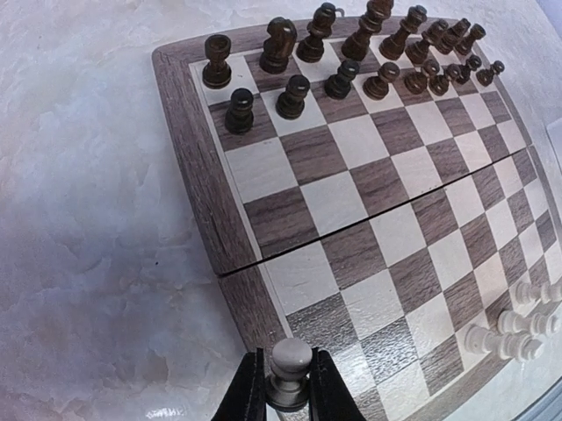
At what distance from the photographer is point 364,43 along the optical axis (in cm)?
17.6

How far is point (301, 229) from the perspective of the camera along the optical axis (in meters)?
0.16

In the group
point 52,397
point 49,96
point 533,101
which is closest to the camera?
point 52,397

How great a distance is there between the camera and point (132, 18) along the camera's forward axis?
19.3 centimetres

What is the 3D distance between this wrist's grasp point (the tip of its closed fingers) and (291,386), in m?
0.01

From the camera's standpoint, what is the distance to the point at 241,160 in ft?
0.52

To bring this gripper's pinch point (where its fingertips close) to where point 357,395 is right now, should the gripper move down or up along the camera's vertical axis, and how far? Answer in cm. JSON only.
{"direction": "down", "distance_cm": 4.8}

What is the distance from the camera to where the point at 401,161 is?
178mm

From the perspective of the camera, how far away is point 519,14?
1.107 ft

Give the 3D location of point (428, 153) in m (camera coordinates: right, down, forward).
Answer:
(0.094, -0.037, 0.184)

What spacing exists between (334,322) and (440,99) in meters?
0.17

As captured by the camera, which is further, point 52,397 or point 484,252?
point 484,252

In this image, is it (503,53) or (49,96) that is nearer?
(49,96)

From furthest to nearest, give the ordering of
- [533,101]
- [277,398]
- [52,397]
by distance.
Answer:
[533,101] → [52,397] → [277,398]

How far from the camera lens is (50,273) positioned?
14.7 centimetres

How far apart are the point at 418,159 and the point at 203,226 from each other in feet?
0.44

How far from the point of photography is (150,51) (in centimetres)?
18.9

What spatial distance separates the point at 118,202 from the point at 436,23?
23.8 cm

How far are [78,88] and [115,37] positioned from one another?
5.1 centimetres

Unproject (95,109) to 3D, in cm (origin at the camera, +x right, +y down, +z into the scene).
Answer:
(-12.4, -6.8, 17.3)

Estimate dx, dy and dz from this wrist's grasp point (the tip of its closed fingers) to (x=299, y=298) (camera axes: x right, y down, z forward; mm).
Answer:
(8, -8, 54)

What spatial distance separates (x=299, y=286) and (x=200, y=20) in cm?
20.4

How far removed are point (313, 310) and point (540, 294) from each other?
0.542 ft

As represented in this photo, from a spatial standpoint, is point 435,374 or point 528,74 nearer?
point 435,374

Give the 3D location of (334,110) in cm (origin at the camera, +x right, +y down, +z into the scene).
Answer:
(3.1, -6.0, 17.7)

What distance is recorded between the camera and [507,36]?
0.980 ft

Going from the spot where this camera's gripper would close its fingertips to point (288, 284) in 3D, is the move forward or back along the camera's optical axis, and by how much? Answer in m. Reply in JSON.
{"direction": "forward", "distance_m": 0.055}
